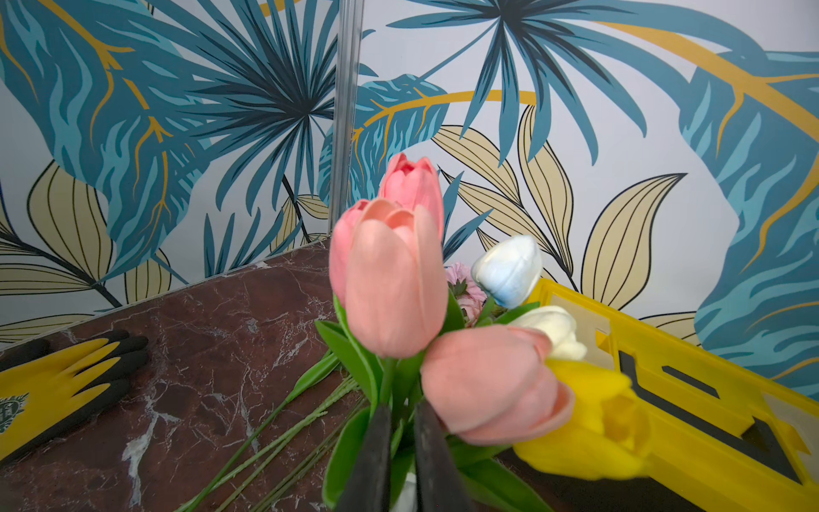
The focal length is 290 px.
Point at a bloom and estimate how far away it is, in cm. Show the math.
Location: (396, 294)
Opposite edges: (346, 273), (446, 284)
Size in pixels = sqrt((446 - 346)**2 + (284 - 273)**2) = 101 px
True size ~ 3.0 cm
Distance from the camera = focal length * true size / size in pixels = 290 * 3.0 / 101 = 8.6 cm
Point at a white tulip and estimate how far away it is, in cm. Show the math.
Location: (507, 269)
Opposite edges: (489, 292), (537, 244)
Size in pixels = sqrt((537 - 489)**2 + (292 - 244)**2) = 68 px
True size ~ 3.9 cm
Distance from the camera = focal length * true size / size in pixels = 290 * 3.9 / 68 = 16.6 cm
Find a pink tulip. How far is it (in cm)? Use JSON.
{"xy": [410, 185], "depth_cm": 12.8}
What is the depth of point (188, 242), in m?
0.536
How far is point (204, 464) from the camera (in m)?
0.312
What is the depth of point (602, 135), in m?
0.379
